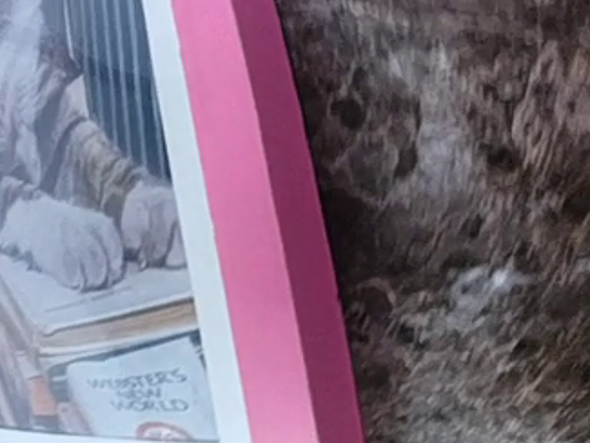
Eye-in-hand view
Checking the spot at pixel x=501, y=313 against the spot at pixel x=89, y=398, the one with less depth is the spot at pixel x=501, y=313.
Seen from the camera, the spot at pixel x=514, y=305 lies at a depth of 12.8cm.
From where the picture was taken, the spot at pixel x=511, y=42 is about 12.6cm away.
